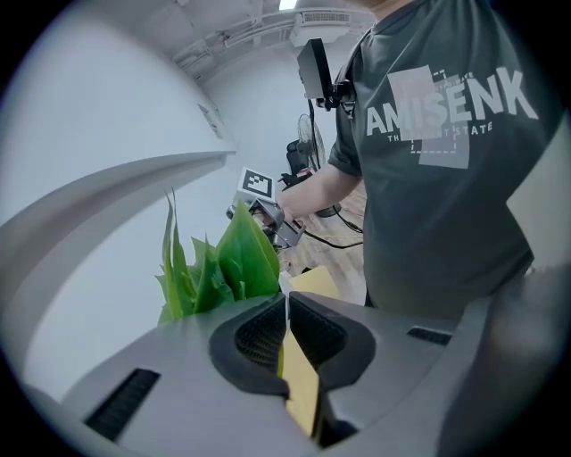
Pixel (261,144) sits 2230 millimeters from the camera.
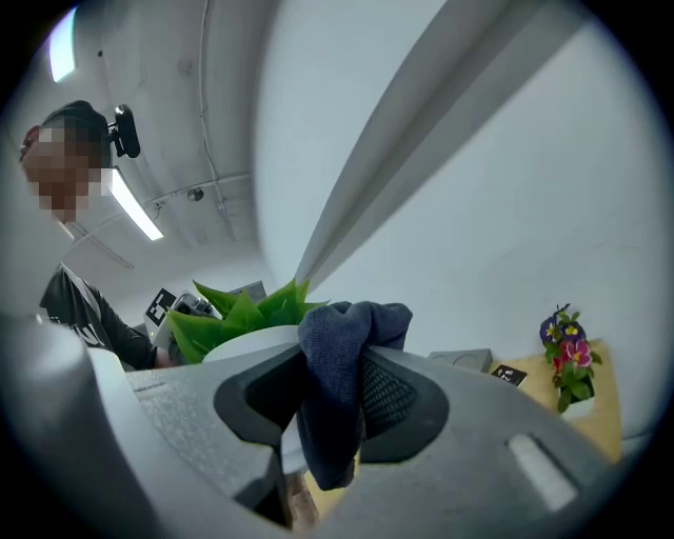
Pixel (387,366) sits 76 millimeters from the camera.
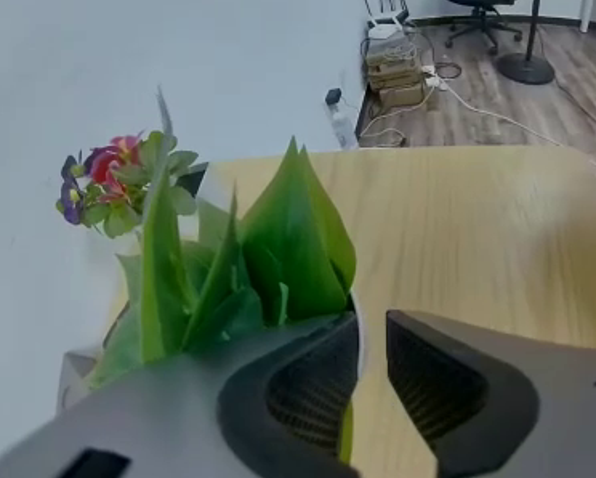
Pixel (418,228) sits 202 millimeters from the camera.
